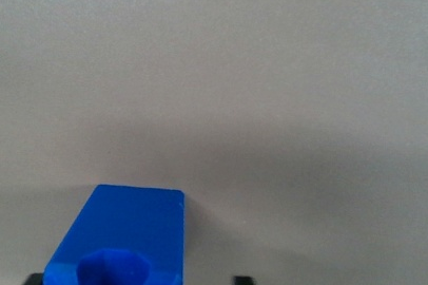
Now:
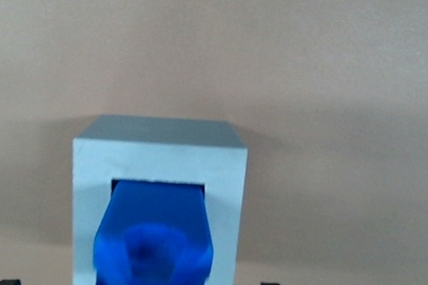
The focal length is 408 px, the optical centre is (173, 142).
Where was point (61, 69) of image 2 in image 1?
out of view
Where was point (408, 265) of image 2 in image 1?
out of view
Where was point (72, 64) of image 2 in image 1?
out of view
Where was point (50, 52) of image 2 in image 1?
out of view
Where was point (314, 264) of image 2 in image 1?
out of view
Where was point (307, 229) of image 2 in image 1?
out of view
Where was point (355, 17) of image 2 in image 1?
out of view
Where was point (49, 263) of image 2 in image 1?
out of view
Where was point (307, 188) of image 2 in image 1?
out of view
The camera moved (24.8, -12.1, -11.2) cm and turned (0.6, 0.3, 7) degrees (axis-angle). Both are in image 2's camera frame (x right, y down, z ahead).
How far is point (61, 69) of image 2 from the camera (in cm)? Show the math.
Match in image 1: out of view, so can't triangulate
Depth ≈ 27.8 cm
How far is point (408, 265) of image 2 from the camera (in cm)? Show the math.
Match in image 1: out of view, so can't triangulate
Depth ≈ 31.4 cm
